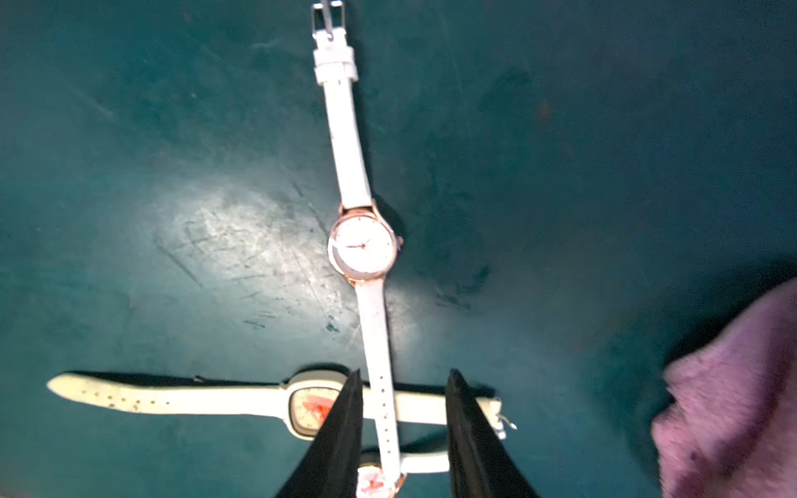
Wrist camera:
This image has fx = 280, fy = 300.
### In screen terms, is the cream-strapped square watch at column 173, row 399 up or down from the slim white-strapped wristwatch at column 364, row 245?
down

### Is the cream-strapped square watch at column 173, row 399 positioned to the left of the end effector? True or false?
True

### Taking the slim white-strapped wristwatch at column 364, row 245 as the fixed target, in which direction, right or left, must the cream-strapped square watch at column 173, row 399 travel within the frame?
right

